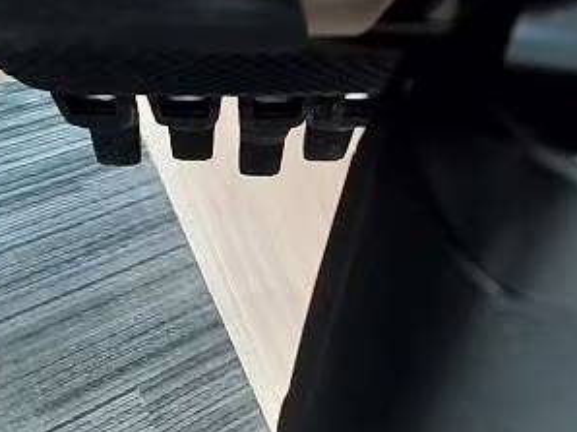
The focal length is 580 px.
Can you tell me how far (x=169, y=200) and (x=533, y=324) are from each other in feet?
2.064

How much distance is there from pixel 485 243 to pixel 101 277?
60.3 centimetres

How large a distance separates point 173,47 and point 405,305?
0.111ft

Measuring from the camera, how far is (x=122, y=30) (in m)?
0.053

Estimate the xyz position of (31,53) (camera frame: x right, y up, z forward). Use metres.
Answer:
(-0.028, 0.018, 0.063)

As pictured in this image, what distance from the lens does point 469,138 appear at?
48mm

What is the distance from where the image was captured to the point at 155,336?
620 mm

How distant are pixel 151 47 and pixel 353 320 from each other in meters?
0.034

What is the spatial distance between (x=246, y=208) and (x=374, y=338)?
58.2cm

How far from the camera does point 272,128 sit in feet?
0.399

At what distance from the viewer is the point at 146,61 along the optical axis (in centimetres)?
6.3

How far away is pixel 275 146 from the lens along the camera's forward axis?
13.2 centimetres

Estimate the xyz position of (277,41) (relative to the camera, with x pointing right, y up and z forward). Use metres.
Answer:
(-0.001, 0.017, 0.058)

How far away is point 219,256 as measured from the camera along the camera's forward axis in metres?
0.627

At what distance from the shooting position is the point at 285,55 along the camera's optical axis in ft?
0.204

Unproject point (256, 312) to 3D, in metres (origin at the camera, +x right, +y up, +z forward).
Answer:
(-0.035, -0.105, 0.623)

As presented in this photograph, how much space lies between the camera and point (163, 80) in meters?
0.071
